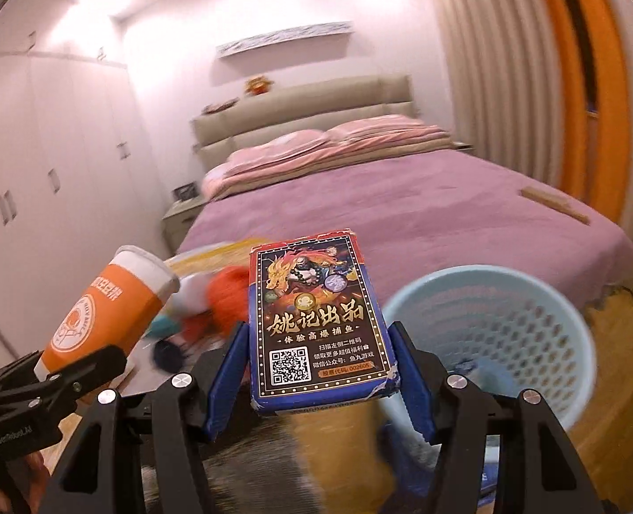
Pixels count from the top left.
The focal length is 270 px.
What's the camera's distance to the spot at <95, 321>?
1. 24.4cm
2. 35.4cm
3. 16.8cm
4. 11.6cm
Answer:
4
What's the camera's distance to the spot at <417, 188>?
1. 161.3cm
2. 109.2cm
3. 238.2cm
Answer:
2
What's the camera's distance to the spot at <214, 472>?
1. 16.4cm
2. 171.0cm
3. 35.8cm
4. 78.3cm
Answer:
1
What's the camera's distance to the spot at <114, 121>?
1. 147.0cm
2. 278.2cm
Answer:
1
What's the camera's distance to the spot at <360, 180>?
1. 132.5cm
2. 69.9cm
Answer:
1
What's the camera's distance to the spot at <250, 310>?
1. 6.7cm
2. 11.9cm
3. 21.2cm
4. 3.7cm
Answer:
2
